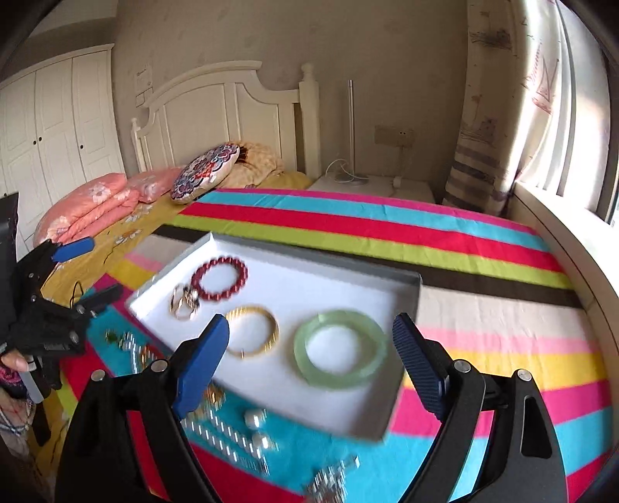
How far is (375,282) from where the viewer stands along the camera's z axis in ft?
0.844

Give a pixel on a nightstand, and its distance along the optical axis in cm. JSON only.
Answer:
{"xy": [379, 186], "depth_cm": 94.4}

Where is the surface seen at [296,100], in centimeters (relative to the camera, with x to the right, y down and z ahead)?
(-6.7, -73.6, 95.3)

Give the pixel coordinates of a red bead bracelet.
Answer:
(219, 279)

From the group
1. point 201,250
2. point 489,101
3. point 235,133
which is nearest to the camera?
point 201,250

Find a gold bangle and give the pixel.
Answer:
(253, 331)

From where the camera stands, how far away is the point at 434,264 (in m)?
0.293

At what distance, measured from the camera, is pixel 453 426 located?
0.044 meters

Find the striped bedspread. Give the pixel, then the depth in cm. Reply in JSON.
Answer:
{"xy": [387, 224], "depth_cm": 38.8}

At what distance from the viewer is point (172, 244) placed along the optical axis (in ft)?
1.245

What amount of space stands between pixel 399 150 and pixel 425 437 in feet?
3.593

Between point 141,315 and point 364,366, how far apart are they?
10.13 inches

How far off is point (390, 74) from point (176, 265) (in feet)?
3.538

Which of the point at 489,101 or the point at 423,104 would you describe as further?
the point at 423,104

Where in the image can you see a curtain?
[495, 116]

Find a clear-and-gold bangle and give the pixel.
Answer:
(184, 302)

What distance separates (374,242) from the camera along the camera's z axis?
347mm

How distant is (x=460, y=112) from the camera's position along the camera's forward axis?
75.5cm

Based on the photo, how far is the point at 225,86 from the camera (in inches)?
38.92

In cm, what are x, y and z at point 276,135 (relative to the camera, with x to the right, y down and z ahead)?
(-17.5, -60.9, 109.1)

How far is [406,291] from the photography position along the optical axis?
240 millimetres

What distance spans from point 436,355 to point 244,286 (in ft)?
0.781
